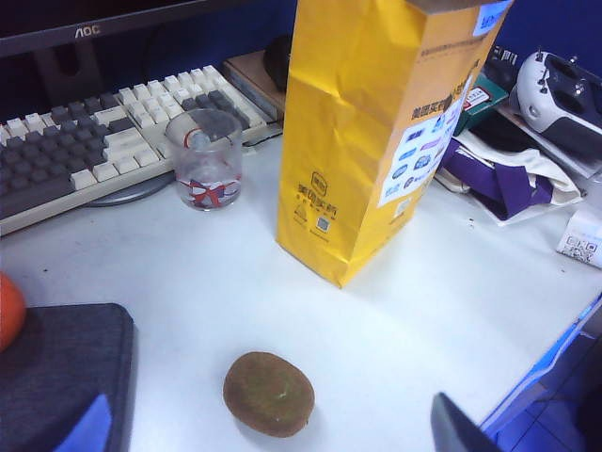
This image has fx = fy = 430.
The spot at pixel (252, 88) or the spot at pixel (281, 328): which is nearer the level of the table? spot at pixel (281, 328)
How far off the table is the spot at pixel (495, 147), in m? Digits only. 0.042
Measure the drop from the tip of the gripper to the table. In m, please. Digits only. 0.262
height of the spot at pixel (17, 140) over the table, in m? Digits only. 0.051
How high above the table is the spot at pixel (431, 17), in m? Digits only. 0.270
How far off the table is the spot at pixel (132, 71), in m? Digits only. 0.048
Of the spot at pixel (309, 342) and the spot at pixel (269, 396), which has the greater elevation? spot at pixel (269, 396)
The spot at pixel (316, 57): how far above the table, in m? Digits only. 0.220
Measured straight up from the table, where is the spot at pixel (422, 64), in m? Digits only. 0.242
